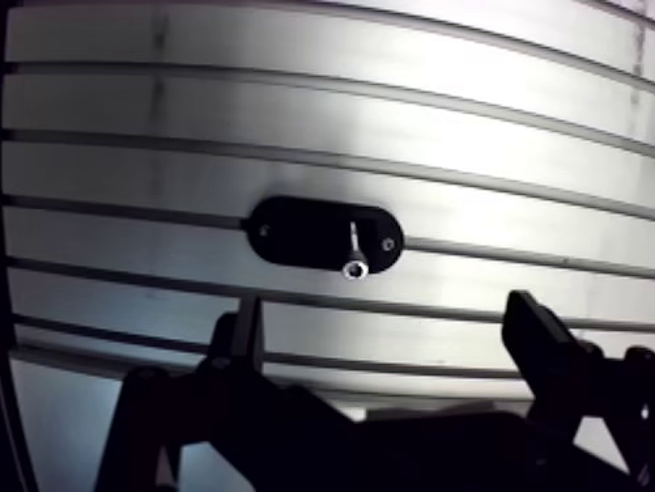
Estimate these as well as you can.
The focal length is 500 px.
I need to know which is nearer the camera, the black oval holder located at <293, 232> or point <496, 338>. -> The black oval holder located at <293, 232>
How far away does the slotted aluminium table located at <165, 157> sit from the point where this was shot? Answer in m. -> 0.319 m
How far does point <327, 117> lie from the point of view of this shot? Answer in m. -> 0.317 m
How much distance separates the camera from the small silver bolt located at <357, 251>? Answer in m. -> 0.299 m
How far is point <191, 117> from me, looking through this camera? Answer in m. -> 0.312 m
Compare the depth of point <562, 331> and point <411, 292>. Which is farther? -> Point <411, 292>
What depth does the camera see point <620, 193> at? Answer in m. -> 0.341 m
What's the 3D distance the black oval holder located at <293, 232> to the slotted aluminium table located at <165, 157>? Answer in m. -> 0.100 m
